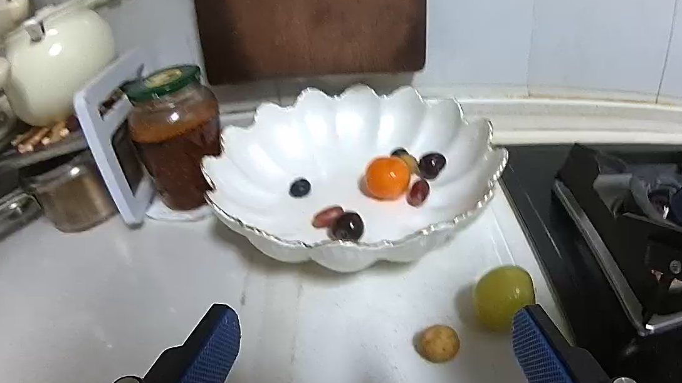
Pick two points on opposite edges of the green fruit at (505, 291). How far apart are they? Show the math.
Real span ≈ 4.8 cm
Opposite edges: (479, 322), (524, 270)
Apparent span = sqrt((524 - 479)^2 + (322 - 270)^2) = 69 px
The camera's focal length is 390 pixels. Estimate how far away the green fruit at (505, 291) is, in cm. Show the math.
Depth = focal length * real span / apparent span = 390 * 4.8 / 69 = 27.1 cm
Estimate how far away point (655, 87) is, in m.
0.49
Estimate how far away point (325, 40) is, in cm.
41.3
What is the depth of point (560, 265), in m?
0.31
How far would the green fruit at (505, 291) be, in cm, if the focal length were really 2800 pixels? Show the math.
Depth = focal length * real span / apparent span = 2800 * 4.8 / 69 = 194.8 cm
